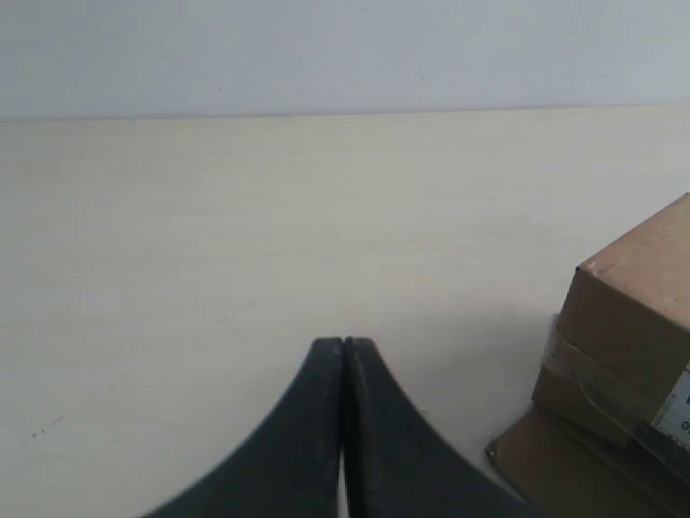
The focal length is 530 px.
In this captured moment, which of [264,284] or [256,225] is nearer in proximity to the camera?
[264,284]

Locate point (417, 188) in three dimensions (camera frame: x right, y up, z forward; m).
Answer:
(0.074, 0.046, 0.519)

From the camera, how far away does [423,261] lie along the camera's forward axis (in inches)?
16.68

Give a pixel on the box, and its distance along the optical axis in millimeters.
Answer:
(631,323), 238 millimeters

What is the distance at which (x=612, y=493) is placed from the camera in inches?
10.40

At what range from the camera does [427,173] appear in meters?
0.545

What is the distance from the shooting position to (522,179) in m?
0.540

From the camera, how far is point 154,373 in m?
0.323

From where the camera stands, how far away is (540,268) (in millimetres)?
423

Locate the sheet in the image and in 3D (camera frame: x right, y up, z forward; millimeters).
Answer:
(561, 474), at (111, -121, 272)

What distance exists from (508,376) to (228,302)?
193mm

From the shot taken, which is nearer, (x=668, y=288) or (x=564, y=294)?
(x=668, y=288)

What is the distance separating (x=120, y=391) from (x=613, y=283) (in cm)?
27.1

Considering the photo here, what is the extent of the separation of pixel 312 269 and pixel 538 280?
175mm

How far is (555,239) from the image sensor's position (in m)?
0.456

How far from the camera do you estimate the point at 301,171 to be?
0.539 meters

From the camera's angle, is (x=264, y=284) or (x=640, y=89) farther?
(x=640, y=89)

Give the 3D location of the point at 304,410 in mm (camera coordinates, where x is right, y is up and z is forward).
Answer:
(-6, -28, 84)
